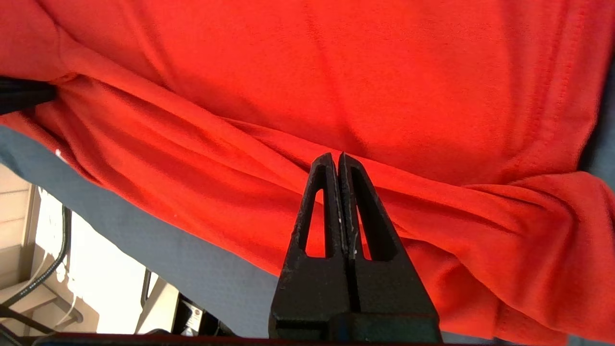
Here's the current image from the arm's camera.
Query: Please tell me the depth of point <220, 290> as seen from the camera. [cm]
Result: ~26.0 cm
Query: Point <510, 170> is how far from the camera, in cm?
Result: ~15.0 cm
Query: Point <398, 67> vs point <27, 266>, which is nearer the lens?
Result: Point <398, 67>
